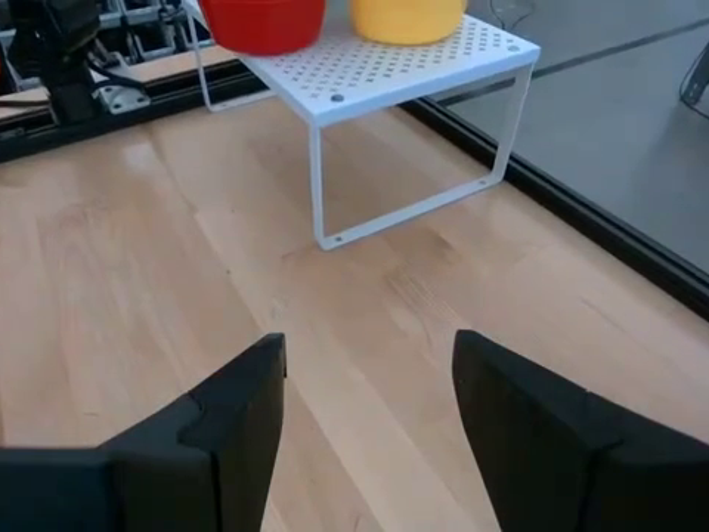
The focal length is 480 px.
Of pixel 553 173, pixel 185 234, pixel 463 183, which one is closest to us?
pixel 185 234

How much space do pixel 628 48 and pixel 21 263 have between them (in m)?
3.329

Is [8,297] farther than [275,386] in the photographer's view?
Yes

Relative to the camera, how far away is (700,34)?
295.7 centimetres

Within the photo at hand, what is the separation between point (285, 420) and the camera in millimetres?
318

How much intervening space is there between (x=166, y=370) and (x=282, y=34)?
0.925 ft

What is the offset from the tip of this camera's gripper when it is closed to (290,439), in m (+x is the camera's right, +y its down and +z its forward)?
(-0.044, 0.093, 0.199)

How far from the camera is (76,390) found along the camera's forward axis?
1.077 feet

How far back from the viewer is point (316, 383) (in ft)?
1.110

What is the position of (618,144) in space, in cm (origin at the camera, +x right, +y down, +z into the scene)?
(112.9, -52.3, 214.3)

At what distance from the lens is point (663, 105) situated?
238.2 centimetres

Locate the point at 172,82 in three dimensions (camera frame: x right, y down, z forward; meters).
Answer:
(-0.246, -0.248, 0.630)

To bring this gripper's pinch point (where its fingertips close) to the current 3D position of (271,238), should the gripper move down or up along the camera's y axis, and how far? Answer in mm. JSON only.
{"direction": "up", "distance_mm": 45}

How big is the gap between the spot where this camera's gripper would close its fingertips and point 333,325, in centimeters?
26.8

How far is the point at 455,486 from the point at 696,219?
75.47 inches

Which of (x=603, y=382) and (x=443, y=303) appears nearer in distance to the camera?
(x=603, y=382)

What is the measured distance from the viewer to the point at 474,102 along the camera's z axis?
94.22 inches

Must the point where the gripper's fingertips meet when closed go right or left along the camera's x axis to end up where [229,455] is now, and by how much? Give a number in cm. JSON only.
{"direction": "left", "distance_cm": 1.9}

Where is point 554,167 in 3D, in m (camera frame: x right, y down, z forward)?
(0.808, -0.398, 2.011)

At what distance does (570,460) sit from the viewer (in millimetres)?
66

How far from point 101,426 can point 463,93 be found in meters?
2.465

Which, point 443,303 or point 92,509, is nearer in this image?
point 92,509

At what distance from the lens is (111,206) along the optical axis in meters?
0.475

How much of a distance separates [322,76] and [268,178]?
161 millimetres

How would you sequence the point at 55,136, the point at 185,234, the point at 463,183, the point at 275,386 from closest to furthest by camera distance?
the point at 275,386
the point at 185,234
the point at 463,183
the point at 55,136

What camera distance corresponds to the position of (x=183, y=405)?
0.068 meters

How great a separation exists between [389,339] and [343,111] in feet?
0.562
